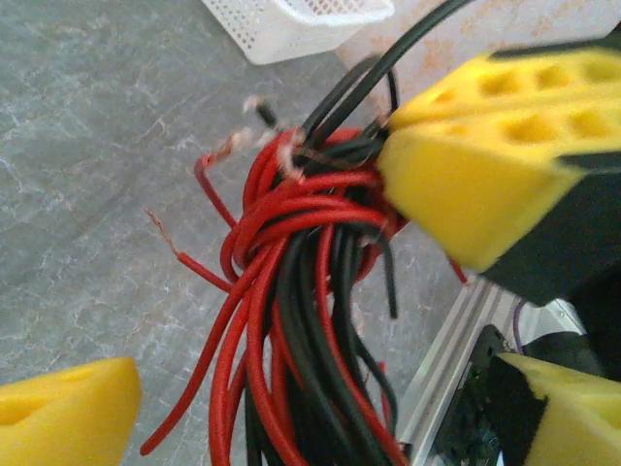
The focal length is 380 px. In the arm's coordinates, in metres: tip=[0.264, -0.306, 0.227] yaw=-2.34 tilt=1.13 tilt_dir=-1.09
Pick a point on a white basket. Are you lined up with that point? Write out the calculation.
White basket: at (273, 31)
Spot straight below the gripper: (310, 375)
Error right in the image: about 0.037 m, after correcting for the viewing angle (in raw pixels, the point is left of the landing spot)
Error up in the image: about 0.399 m
Image right, in the arm's axes = (cos(yaw), sin(yaw)) = (cos(-2.34), sin(-2.34)) = (-0.696, -0.718)
Image up, in the arm's axes = (-sin(yaw), cos(yaw)) = (0.718, -0.696)
Move = error right * image right + error up * image up = 0.037 * (-0.696, -0.718) + 0.399 * (0.718, -0.696) = (0.261, -0.304) m
New position = tip + move = (0.264, -0.306) + (0.261, -0.304) = (0.525, -0.610) m
Distance to move = sqrt(0.261^2 + (-0.304)^2) = 0.401 m
Lined up (within 0.02 m)? 0.401 >= 0.02, so no
